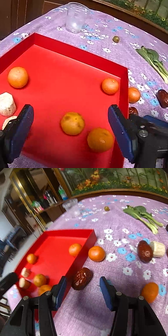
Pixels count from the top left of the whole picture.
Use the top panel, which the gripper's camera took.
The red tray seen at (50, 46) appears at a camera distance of 0.294 meters.
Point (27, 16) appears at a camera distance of 1.294 meters.
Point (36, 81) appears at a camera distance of 0.227 meters.
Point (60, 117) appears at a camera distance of 0.195 meters.
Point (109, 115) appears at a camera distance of 0.115 meters.
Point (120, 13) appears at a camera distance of 1.163 meters.
